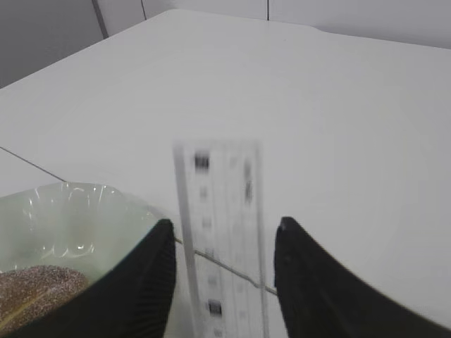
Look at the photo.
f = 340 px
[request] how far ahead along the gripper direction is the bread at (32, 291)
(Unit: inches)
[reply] 3.5 in
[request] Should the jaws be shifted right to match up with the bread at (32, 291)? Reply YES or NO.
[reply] NO
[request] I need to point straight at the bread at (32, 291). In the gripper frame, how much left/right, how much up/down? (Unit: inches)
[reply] left 5.3 in, then down 4.6 in
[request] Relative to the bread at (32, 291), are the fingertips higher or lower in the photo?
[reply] higher
